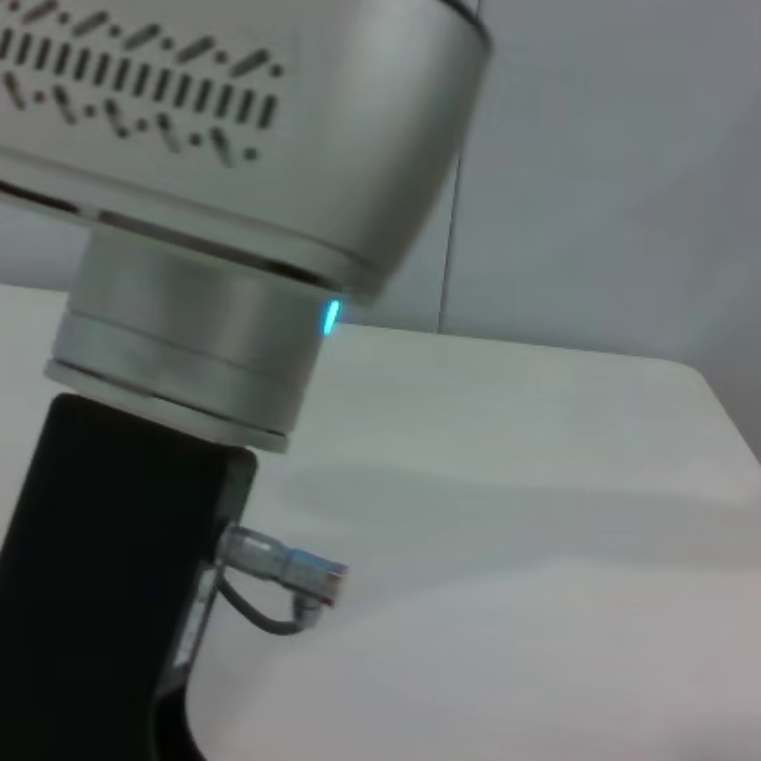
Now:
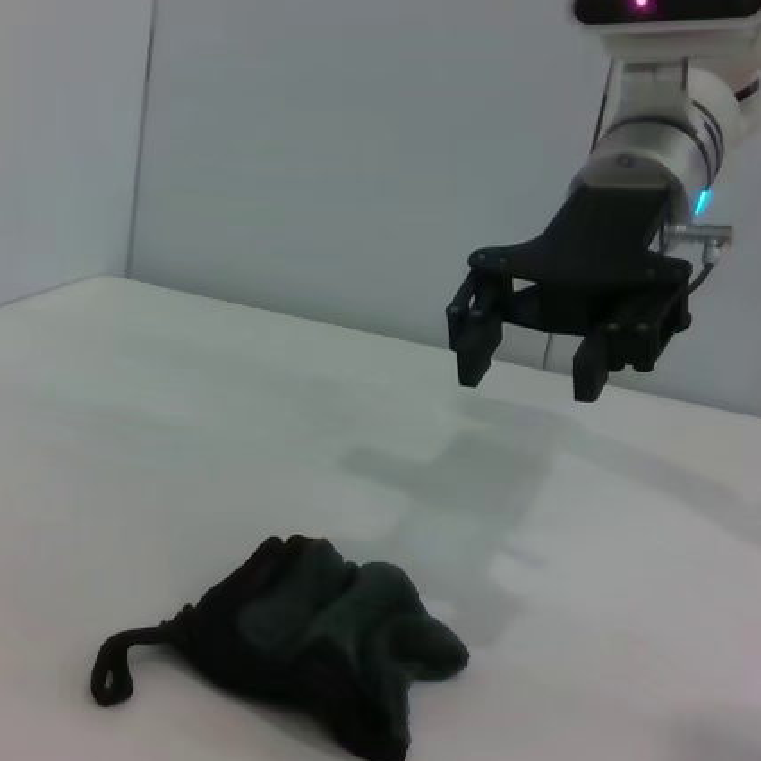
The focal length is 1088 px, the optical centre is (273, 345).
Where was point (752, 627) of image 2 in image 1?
[726, 610]
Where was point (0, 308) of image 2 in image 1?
out of view
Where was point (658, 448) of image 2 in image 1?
[575, 408]
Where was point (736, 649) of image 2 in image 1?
[717, 641]
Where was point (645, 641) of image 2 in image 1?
[620, 649]
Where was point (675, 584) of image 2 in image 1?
[633, 570]
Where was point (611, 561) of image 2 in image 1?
[560, 552]
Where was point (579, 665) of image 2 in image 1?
[557, 694]
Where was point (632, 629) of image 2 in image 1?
[603, 635]
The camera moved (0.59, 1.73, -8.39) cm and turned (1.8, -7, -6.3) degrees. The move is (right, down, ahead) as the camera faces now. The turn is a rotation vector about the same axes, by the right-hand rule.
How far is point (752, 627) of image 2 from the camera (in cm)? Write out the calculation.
Match in image 1: (726, 610)
Lens distortion: small
With the camera's turn undone = (726, 610) rotated by (-1.8, 7, 6.3) degrees = (859, 723)
Parallax in x = 859 - 752 = 107 px
Pixels from centre = 859 - 273 = 586 px
Depth = (focal length · move right - pixels from centre · move ahead) / parallax = (1088 · 0.59 - 586 · (-8.39)) / 107 = (641.92 - (-4916.54)) / 107 = 5558.46 / 107 = 51.9 cm
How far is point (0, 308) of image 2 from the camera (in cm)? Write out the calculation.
Match in image 1: out of view, so can't triangulate
Depth by eye ≈ 84.3 cm
